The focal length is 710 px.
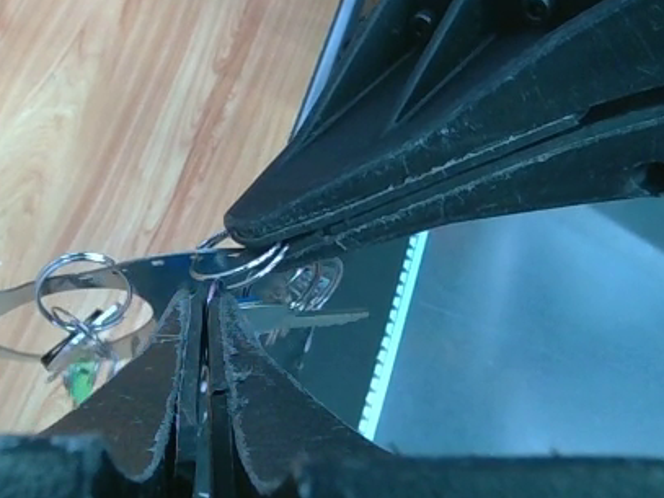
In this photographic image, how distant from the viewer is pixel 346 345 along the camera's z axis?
53.6 centimetres

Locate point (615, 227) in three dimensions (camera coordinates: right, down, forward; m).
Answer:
(0.242, -0.019, 0.662)

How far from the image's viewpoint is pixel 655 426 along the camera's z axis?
0.62 metres

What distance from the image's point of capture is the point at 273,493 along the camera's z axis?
42 mm

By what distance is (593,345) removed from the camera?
0.62m

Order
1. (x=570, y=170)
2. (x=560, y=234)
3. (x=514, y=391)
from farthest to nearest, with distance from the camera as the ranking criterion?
(x=560, y=234) > (x=514, y=391) > (x=570, y=170)

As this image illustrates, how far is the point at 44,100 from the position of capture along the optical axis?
1.658 ft

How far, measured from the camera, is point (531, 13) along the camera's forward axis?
15.6cm

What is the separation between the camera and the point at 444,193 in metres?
0.14

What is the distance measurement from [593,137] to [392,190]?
0.123 feet

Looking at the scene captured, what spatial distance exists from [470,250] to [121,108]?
303mm

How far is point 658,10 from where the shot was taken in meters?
0.12

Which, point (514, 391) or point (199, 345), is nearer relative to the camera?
point (199, 345)

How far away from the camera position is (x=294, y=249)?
15.0 centimetres

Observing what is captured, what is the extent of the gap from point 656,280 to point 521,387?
0.17m

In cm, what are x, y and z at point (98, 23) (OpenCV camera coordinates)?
(-18.7, -18.2, 54.0)

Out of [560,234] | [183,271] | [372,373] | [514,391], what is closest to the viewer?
[183,271]

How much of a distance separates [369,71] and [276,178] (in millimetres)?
37

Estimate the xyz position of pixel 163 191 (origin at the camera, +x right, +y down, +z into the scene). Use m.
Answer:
(-0.127, -0.043, 0.521)

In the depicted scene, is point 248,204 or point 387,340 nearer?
point 248,204

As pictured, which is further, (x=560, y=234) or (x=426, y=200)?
(x=560, y=234)

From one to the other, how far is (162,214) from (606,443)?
1.266ft

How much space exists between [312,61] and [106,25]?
17.6 centimetres
